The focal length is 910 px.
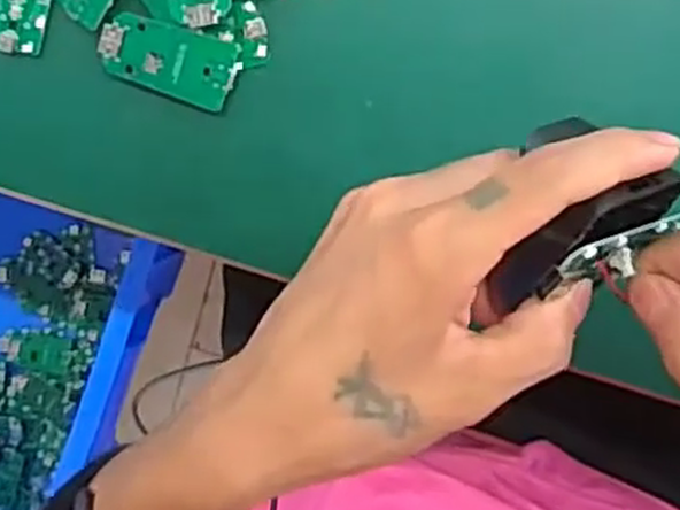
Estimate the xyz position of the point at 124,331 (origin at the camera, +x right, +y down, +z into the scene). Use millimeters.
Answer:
(-165, 55, 699)

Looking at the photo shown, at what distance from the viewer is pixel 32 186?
17.26 inches

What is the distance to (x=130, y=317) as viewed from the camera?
697 mm

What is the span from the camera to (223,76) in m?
0.41

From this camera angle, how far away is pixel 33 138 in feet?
1.42

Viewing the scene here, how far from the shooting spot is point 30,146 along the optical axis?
434 millimetres

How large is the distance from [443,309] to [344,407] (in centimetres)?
4.1

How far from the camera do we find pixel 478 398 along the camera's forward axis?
280mm

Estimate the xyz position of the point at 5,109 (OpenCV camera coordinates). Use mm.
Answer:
(-164, -72, 433)

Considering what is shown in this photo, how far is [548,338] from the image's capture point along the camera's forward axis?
27.9cm

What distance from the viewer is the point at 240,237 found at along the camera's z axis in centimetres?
42.5

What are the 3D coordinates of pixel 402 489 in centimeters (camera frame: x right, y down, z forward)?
(3.3, 12.2, 50.0)

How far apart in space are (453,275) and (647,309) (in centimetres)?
7.1

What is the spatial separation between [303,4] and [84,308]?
0.51 m

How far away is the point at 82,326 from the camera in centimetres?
83.9

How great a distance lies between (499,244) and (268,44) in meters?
0.19
